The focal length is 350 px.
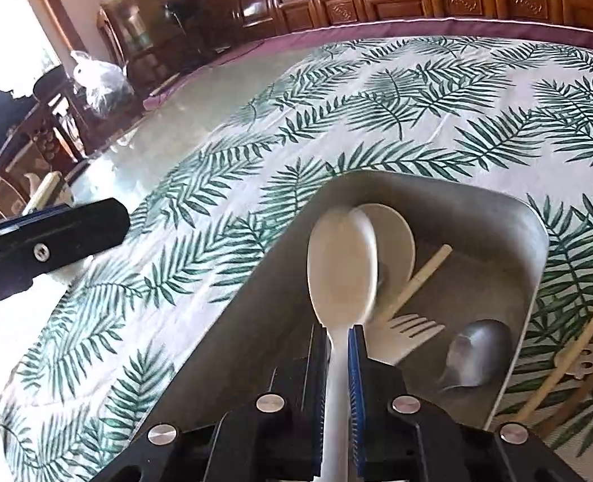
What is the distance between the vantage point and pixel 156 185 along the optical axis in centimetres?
41.9

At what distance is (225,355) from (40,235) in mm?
102

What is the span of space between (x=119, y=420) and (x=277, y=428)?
193 millimetres

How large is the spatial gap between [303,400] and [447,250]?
0.127 m

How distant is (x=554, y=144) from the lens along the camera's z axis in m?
0.215

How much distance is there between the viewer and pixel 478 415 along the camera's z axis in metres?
0.125

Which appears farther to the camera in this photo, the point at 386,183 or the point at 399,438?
the point at 386,183

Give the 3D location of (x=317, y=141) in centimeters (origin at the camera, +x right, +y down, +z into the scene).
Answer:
(1.9, -10.0, 33.6)

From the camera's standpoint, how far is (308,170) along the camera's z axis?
0.997 ft

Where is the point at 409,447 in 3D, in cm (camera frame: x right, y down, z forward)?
(2.4, 4.7, 6.5)

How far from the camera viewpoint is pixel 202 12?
1.502 metres

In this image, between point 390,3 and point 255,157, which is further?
point 390,3

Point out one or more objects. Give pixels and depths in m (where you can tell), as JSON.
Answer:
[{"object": "white spoon", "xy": [341, 266]}, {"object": "grey metal tray", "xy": [535, 232], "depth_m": 0.123}, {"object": "white ladle", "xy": [395, 232], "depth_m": 0.176}, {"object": "chopstick", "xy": [423, 274], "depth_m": 0.166}, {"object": "white fork", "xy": [406, 330], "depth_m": 0.146}]

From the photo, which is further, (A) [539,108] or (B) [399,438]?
(A) [539,108]

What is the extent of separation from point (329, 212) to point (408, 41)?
1.430 ft

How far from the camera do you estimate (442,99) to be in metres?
0.311

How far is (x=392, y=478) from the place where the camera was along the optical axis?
2.46 inches

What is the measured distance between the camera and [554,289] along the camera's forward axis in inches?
5.84
